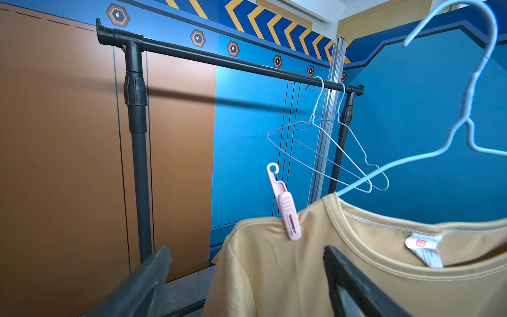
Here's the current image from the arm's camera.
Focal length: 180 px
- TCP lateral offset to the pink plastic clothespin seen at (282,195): Right by 0.03 m.
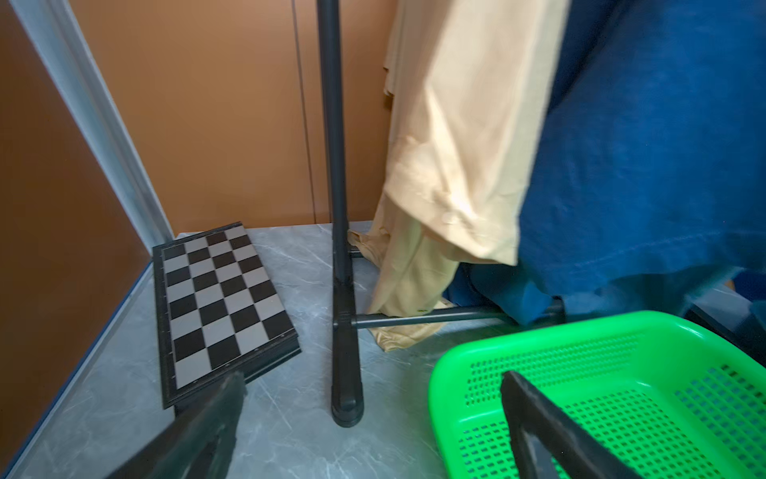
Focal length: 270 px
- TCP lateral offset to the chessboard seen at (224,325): Left by 0.21 m.
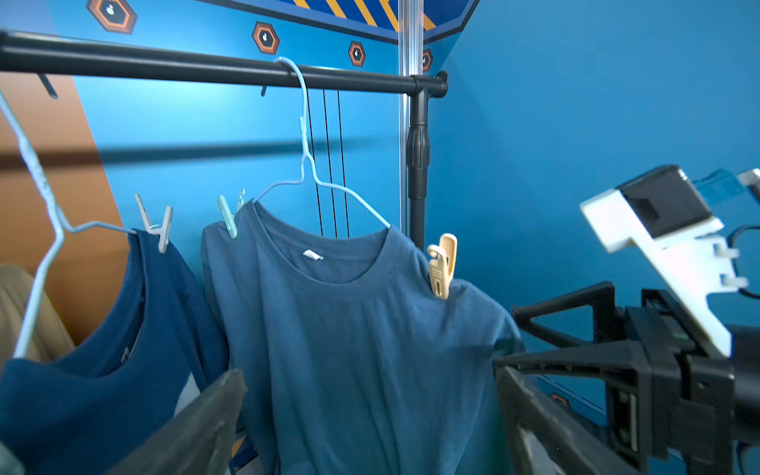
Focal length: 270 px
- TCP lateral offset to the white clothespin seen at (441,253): Right by 0.05 m.
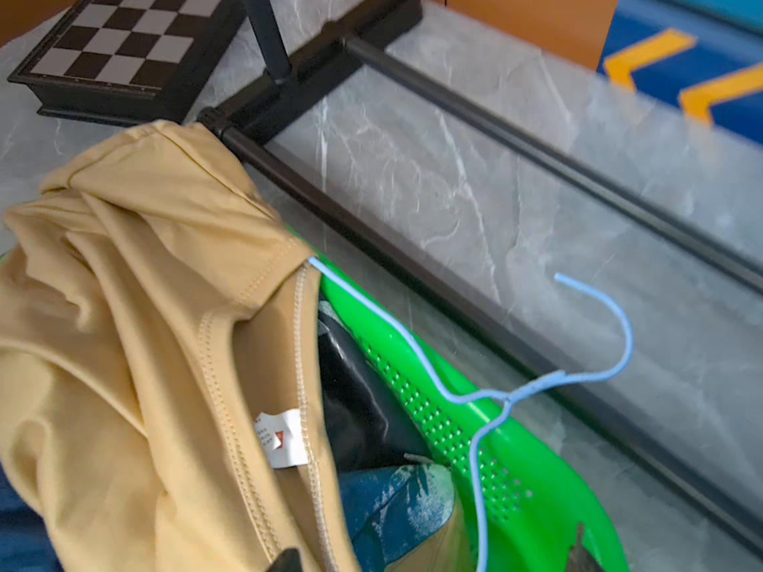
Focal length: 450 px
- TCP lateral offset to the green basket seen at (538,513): Right by 0.05 m.
